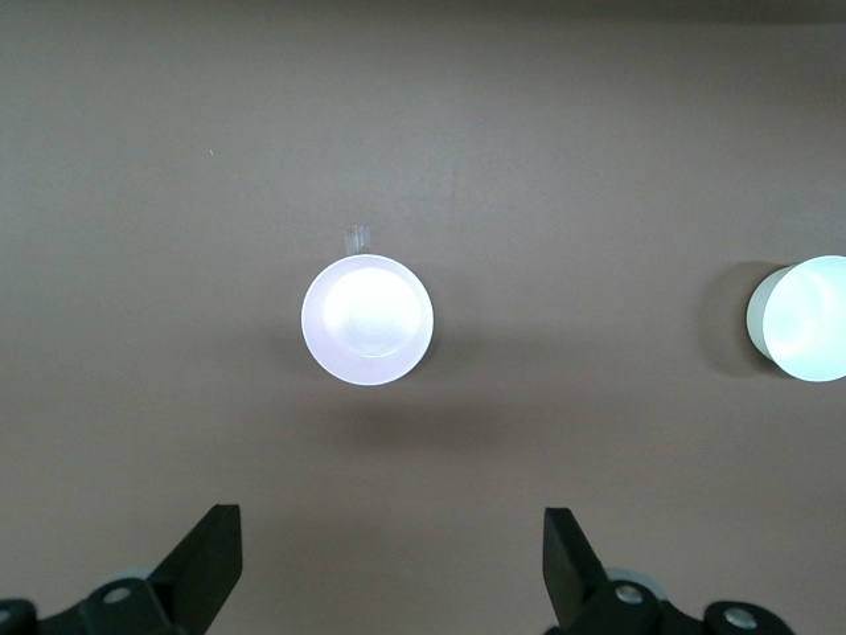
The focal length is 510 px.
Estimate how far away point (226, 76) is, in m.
0.475
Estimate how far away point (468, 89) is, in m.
0.482
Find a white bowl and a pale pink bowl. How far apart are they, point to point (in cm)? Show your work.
White bowl: pixel (800, 338), depth ≈ 51.5 cm
Pale pink bowl: pixel (368, 322), depth ≈ 50.7 cm
Gap across the image ≈ 43.7 cm
Depth gap = 51.5 - 50.7 = 0.8 cm
Straight-line distance = sqrt(gap across the image^2 + depth gap^2) = sqrt(43.7^2 + 0.8^2) = 43.7 cm
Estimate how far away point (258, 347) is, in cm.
50.8
